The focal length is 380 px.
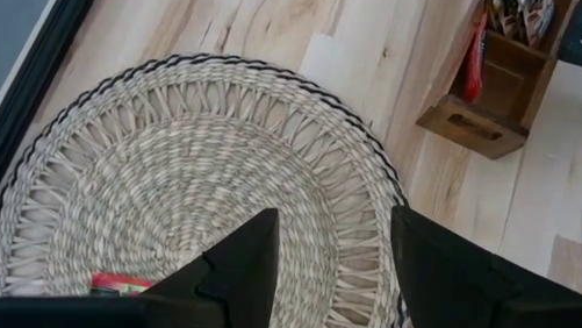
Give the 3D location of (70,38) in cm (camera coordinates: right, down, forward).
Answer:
(-21.4, -12.1, 36.8)

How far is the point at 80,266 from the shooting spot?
1.051 ft

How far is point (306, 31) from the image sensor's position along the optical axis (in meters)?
0.36

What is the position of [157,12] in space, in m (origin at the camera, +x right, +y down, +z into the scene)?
(-0.132, -0.150, 0.374)

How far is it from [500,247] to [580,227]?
0.07m

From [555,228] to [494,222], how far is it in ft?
0.17

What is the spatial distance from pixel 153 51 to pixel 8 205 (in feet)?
0.61

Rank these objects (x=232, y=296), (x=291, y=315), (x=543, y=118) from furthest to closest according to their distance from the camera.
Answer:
(x=543, y=118) → (x=291, y=315) → (x=232, y=296)

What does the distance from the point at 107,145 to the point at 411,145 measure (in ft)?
0.90

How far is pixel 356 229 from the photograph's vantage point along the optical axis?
316 millimetres

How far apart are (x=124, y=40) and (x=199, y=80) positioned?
0.296 ft

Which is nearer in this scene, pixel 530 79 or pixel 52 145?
pixel 530 79

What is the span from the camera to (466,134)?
0.31 metres

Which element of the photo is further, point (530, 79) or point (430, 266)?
point (530, 79)

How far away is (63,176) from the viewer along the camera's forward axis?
0.34 m

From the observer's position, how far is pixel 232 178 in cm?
33.0

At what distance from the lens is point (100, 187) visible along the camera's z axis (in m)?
0.33

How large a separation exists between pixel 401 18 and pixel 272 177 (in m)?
0.20

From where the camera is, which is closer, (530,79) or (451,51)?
(530,79)

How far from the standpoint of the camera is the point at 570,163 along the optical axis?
0.32 m

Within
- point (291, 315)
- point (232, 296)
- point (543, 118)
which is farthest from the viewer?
point (543, 118)

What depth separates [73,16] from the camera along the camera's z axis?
0.37 m

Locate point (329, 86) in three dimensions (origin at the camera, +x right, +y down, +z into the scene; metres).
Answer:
(0.036, -0.072, 0.348)
